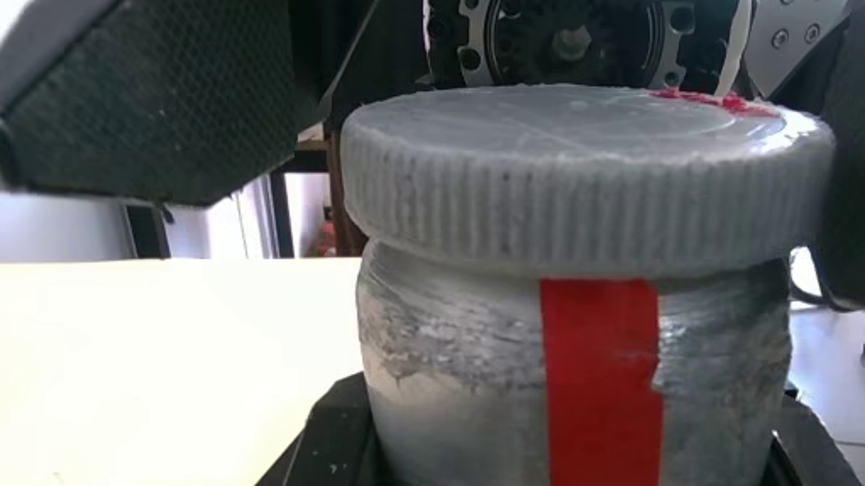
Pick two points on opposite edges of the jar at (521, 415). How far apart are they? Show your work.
Actual size ≈ 4.2 cm
Endpoints: (373, 415), (777, 415)
Size in pixels = 777 - 373 = 404 px
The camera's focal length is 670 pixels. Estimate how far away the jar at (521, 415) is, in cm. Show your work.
Depth = focal length × actual size / size in pixels = 670 × 4.2 / 404 = 7.0 cm
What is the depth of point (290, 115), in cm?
9.1
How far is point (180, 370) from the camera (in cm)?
39.5
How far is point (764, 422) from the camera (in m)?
0.065
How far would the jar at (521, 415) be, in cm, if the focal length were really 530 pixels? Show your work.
Depth = focal length × actual size / size in pixels = 530 × 4.2 / 404 = 5.5 cm
